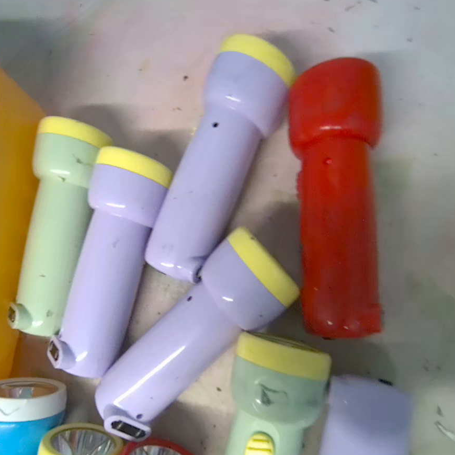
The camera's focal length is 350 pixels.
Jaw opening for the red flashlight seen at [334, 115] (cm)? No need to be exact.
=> Around 3 cm across.
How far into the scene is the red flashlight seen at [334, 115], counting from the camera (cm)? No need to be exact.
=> The camera is 17 cm from the red flashlight seen at [334, 115].
